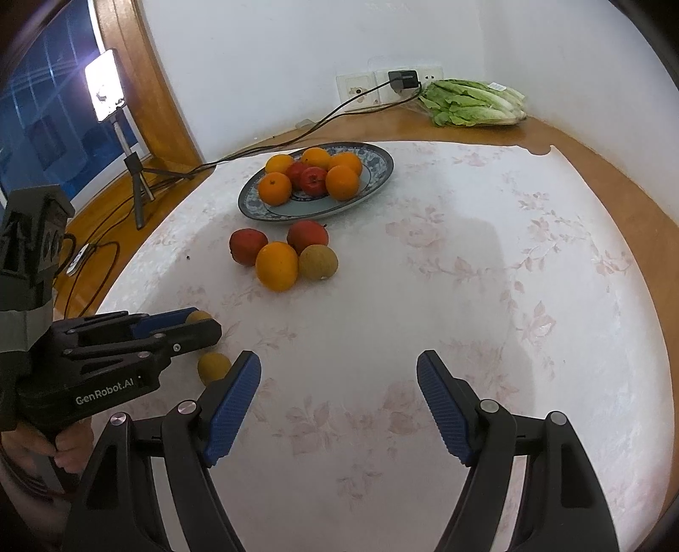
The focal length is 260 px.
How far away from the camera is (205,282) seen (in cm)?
21.8

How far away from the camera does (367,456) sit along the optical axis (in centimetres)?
11.2

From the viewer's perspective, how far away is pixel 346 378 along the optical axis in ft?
0.467

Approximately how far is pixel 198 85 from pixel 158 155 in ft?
0.559

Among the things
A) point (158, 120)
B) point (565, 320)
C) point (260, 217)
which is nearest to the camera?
point (565, 320)

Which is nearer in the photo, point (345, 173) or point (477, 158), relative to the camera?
point (345, 173)

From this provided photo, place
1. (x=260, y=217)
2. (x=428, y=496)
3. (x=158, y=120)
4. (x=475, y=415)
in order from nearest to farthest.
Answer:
(x=475, y=415) → (x=428, y=496) → (x=260, y=217) → (x=158, y=120)

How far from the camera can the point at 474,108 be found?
331 mm

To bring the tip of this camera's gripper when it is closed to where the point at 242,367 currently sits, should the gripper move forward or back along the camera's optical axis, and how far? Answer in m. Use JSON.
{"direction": "back", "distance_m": 0.032}

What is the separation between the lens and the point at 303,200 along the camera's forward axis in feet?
0.851

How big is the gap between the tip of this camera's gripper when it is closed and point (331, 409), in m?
0.033

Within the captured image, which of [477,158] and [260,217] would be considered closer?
[260,217]

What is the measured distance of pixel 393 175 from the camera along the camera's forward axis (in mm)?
267

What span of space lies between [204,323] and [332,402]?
0.095 m

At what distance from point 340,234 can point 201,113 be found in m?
0.458

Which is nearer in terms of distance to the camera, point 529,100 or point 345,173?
point 345,173

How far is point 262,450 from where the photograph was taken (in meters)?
0.121

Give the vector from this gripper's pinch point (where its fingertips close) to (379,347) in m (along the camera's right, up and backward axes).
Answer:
(0.021, -0.001, -0.021)

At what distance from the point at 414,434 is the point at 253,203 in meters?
0.266

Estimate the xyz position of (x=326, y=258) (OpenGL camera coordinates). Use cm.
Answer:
(-1.1, 1.8, -17.7)

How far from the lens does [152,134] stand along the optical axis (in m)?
0.367

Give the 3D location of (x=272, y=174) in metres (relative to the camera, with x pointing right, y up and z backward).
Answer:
(-0.073, 0.114, -0.247)

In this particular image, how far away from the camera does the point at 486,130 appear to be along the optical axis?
13.37 inches

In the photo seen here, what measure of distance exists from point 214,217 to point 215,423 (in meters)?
0.287

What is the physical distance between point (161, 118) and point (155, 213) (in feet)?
0.670

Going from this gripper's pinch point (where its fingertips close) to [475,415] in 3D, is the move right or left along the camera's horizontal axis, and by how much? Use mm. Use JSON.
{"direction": "right", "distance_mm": 41}

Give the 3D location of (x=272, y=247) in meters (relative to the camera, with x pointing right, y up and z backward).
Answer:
(-0.049, 0.026, -0.178)
